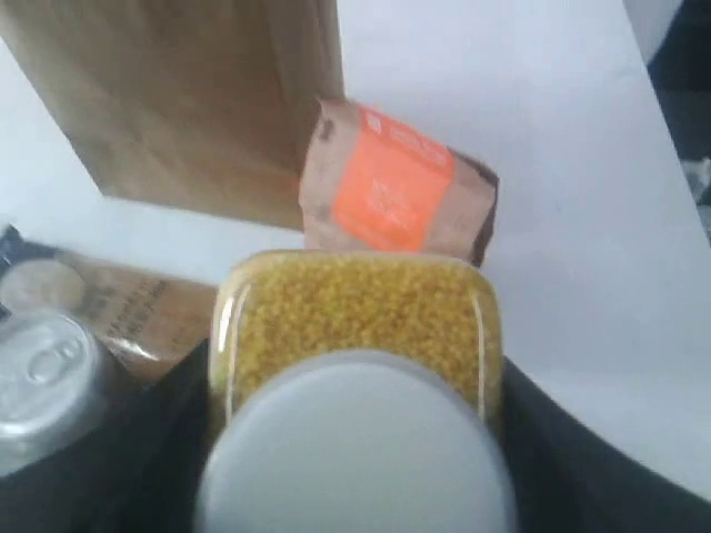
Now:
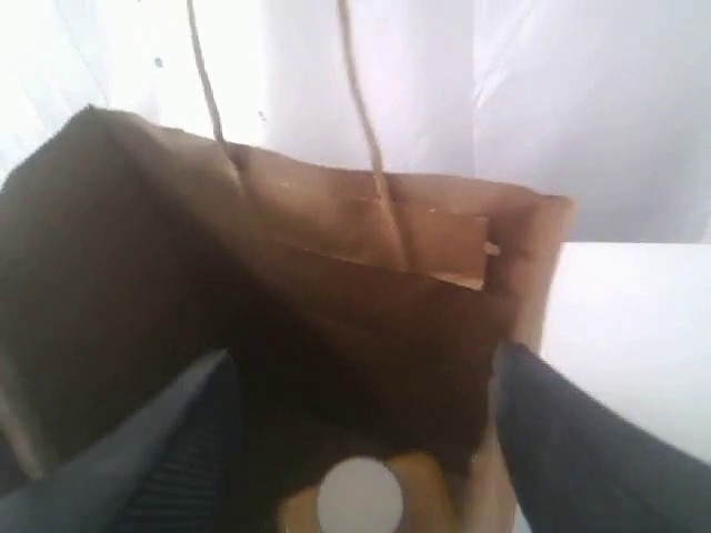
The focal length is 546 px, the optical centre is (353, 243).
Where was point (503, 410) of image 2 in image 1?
on the gripper
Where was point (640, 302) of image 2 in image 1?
[480, 36]
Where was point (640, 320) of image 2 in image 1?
[478, 46]
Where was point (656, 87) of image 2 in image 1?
out of view
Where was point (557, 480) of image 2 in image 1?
on the gripper
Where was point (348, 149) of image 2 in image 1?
out of view
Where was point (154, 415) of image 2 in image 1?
on the gripper
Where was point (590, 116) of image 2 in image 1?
out of view
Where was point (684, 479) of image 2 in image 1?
on the gripper
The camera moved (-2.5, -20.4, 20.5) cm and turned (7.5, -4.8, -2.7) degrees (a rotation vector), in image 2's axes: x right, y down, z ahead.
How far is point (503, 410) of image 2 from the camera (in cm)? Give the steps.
Match in image 1: it moves with the camera, so can't triangulate
Depth by eye ≈ 10.1 cm
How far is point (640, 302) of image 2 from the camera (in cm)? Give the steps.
Match in image 1: (480, 36)
Lens distortion: small
Corrected for the turn = (480, 36) rotated by (-7.5, 4.8, 2.7) degrees = (531, 118)
Shift in y = 118 - 302 = -184 px
Pixels from centre = 118 - 243 = -125 px
Depth = (focal length · move down - pixels from centre · move ahead) / shift = (546 · (-20.4) - (-125) · 20.5) / (-184) = (-11138.4 - (-2562.5)) / (-184) = -8575.9 / (-184) = 46.6 cm
